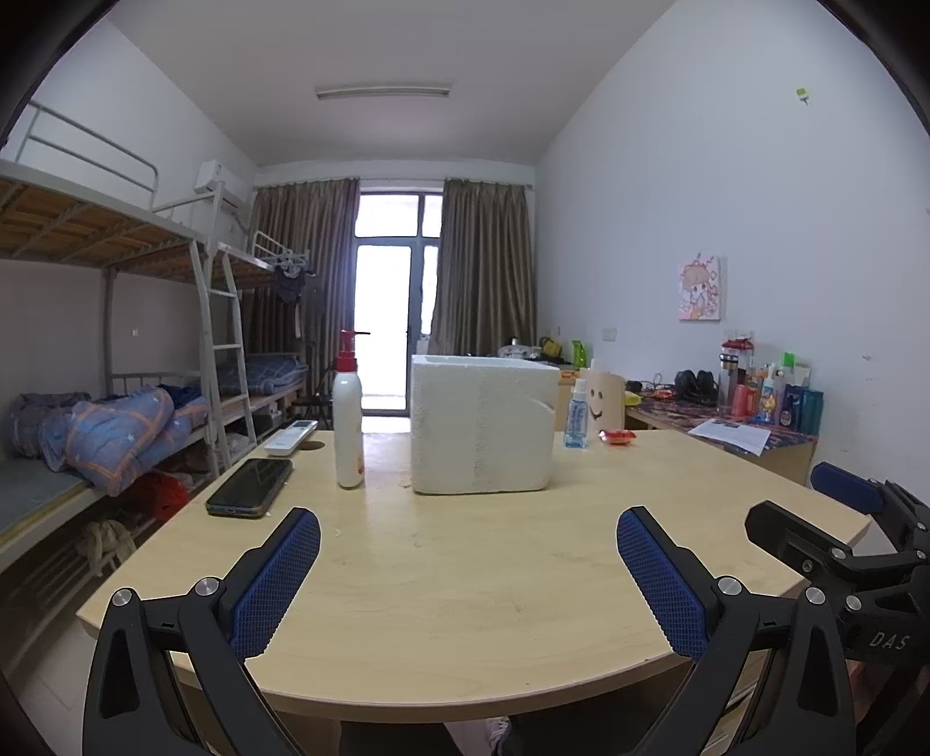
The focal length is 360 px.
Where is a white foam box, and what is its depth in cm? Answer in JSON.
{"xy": [482, 416], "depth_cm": 42.1}
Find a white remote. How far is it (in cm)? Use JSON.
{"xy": [282, 445], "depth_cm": 52.8}
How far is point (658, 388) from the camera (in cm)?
146.0
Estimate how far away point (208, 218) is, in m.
2.459
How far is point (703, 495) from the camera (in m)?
0.421
